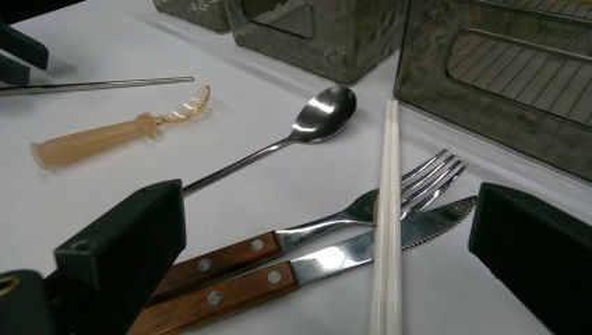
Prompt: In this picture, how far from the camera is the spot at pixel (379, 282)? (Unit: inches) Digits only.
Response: 5.3

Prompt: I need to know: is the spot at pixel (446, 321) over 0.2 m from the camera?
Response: nope

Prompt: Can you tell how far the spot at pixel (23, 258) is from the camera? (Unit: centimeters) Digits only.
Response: 16.9

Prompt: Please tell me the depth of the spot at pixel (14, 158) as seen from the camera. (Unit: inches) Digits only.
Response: 9.1

